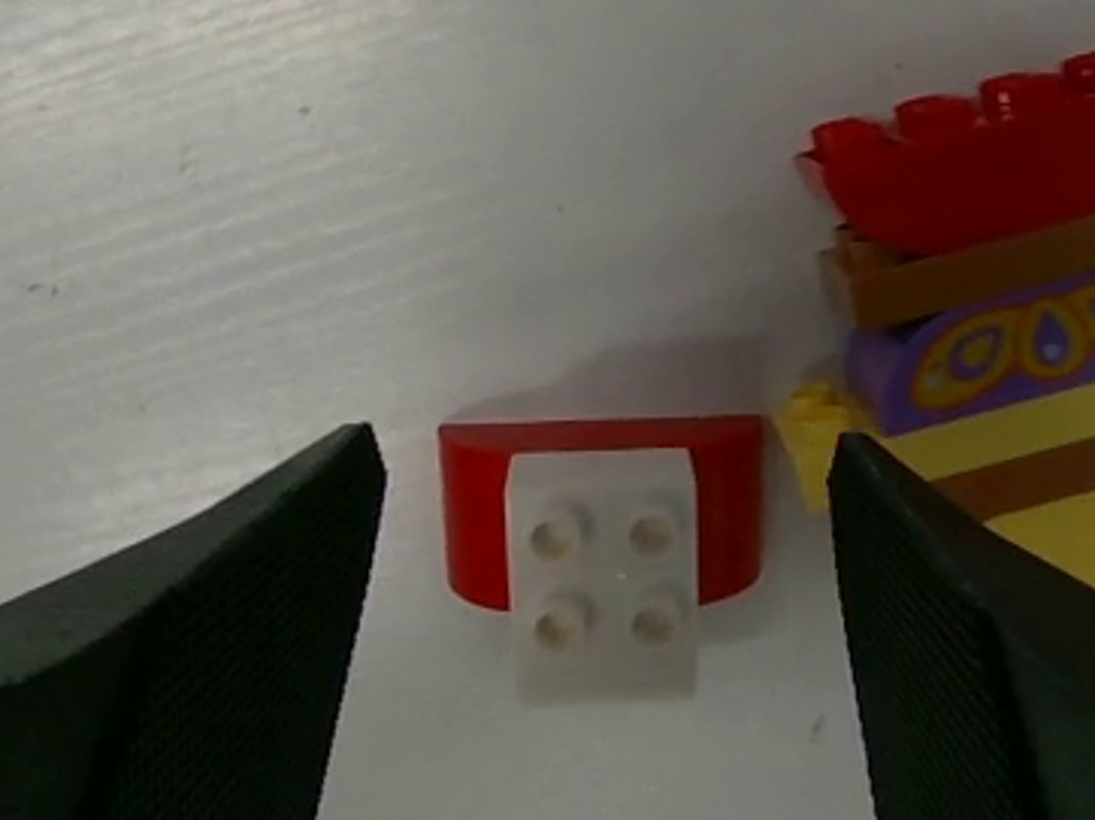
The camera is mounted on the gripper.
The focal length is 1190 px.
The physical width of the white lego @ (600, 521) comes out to 3 centimeters.
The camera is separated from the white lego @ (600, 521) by 20 centimeters.
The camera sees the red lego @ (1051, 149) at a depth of 19 centimeters.
